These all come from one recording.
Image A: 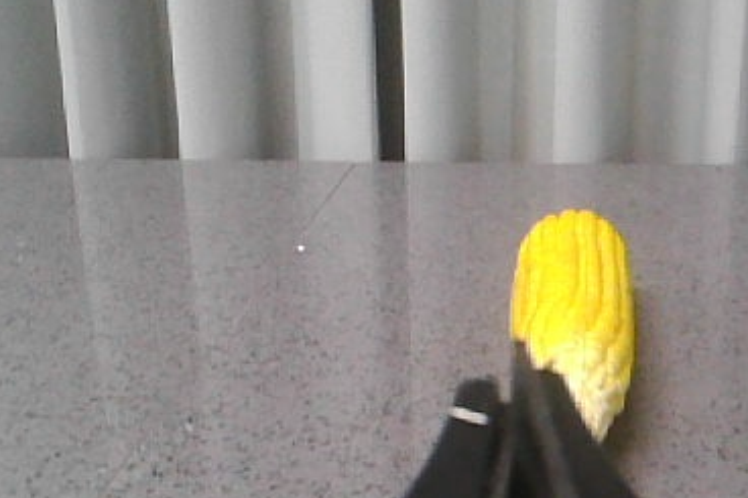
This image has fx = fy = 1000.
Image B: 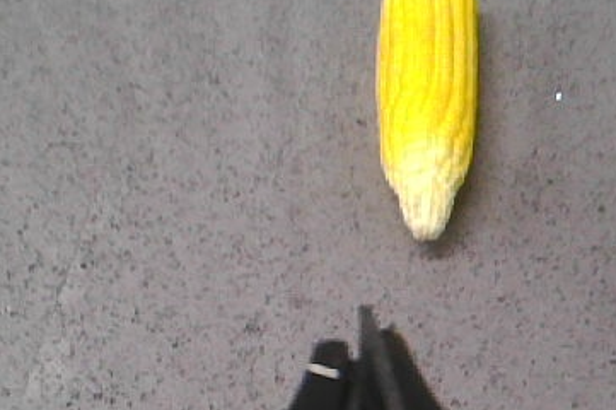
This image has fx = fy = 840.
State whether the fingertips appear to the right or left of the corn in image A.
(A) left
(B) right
(A)
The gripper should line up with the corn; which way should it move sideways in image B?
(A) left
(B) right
(B)
